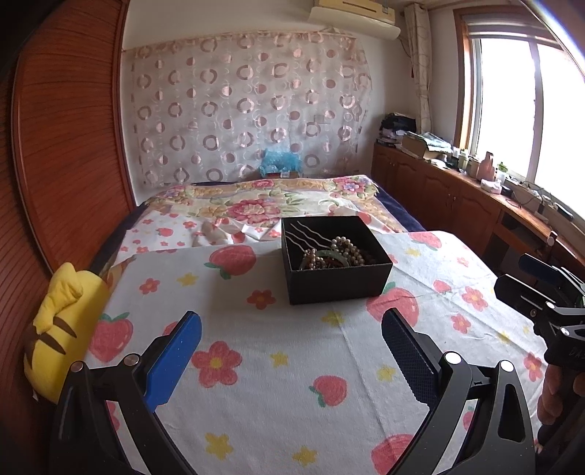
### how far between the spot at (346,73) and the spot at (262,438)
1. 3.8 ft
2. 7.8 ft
2

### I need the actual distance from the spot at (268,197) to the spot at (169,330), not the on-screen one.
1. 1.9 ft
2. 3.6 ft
2

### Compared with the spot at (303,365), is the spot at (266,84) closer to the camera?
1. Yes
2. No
2

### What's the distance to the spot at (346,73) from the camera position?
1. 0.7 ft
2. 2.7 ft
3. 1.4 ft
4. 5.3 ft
4

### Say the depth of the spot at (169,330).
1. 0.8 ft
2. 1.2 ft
1

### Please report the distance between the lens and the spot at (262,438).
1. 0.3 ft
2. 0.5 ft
2

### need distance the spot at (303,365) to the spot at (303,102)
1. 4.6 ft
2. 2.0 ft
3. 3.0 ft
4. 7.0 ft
4

